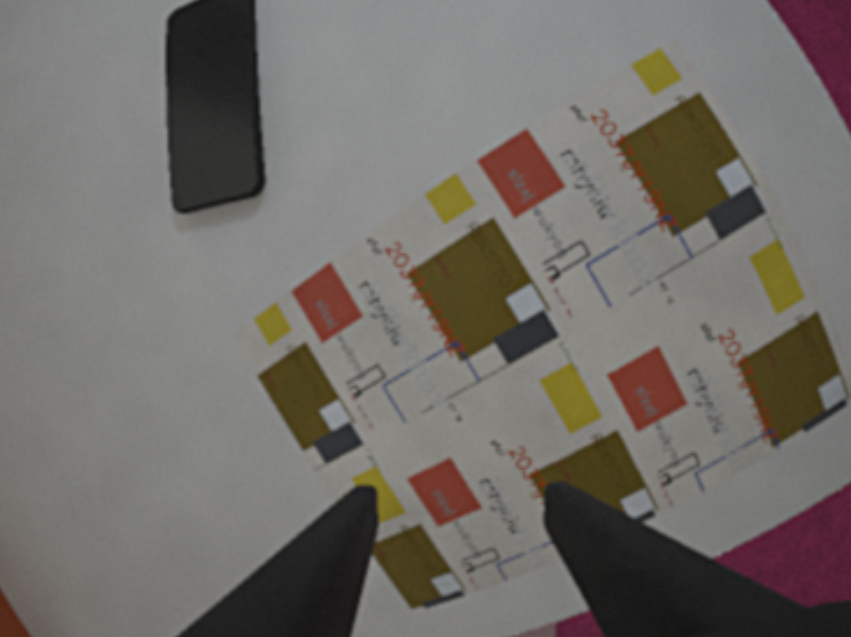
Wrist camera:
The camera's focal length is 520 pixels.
[request] Say which of the phone @ (x=215, y=101) and the sheet of paper @ (x=556, y=333) is closer to the gripper's fingertips. Answer in a sentence.
[reply] Comparing distances from the fingertips to the phone @ (x=215, y=101) and to the sheet of paper @ (x=556, y=333), the shorter one belongs to the sheet of paper.
[request] Up or down in the image to point at the surface at (x=489, y=43)? Answer in a sentence.
[reply] In the wrist camera frame, the gripper points at the surface at (x=489, y=43) by going up.
[request] In the wrist-mounted camera's picture, how far above or below the tool's aim does the surface at (x=217, y=398) appear? Answer in a sentence.
[reply] Looking through the wrist camera, the vertical separation between the gripper's forward line and the surface at (x=217, y=398) is 0.6 inches up.
[request] how far forward along the approach axis is the surface at (x=217, y=398) relative to the finger tips
Answer in a sentence.
[reply] Projected onto the approach axis, the distance from the fingertips to the surface at (x=217, y=398) comes to 6.5 inches.
[request] With 8 inches more along my pointing direction, would I still be short of the surface at (x=359, y=326)?
[reply] nope
[request] is the surface at (x=359, y=326) left of the jaws
[reply] yep
[request] What vertical offset, in the gripper frame, lies between the surface at (x=359, y=326) and the gripper's approach axis? Answer in a sentence.
[reply] In the gripper frame, the surface at (x=359, y=326)'s up/down displacement from the approach line is 2.3 inches up.
